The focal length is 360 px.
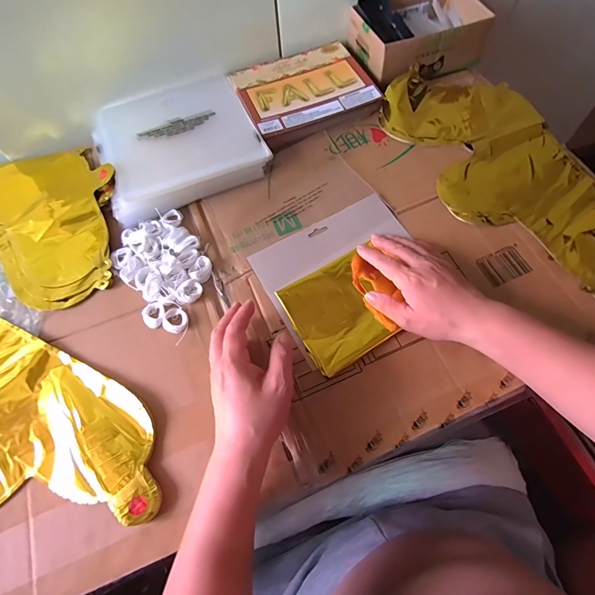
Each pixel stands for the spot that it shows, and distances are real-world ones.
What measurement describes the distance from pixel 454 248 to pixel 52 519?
0.519 m

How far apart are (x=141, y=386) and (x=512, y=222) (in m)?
0.486

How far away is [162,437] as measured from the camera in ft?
1.186

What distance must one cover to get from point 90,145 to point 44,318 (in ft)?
0.979

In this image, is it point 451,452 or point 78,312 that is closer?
point 78,312

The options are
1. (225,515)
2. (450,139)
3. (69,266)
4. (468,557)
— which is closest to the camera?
(225,515)

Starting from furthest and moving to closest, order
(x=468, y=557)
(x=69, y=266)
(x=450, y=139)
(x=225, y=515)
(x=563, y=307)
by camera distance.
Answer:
(x=450, y=139)
(x=69, y=266)
(x=563, y=307)
(x=468, y=557)
(x=225, y=515)

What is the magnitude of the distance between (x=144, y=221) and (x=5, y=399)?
25.4 centimetres

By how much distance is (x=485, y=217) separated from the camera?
0.454m

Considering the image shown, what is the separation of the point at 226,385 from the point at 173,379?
0.112 m

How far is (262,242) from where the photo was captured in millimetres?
461

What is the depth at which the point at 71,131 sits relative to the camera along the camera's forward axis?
1.864 ft

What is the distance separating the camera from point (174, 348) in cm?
40.1

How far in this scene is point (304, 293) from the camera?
1.351 feet

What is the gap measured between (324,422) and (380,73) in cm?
52.1

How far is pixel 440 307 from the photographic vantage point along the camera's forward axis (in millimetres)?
355

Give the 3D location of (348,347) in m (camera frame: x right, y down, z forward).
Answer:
(0.056, 0.055, 0.391)

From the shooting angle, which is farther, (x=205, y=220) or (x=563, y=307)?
(x=205, y=220)

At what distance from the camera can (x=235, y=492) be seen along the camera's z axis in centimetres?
27.8

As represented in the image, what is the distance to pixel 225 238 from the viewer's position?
0.467m

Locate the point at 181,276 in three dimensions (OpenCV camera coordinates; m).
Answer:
(-0.142, -0.025, 0.436)

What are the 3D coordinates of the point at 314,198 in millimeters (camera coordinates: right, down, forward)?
(24, -135, 486)

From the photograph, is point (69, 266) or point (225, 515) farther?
point (69, 266)
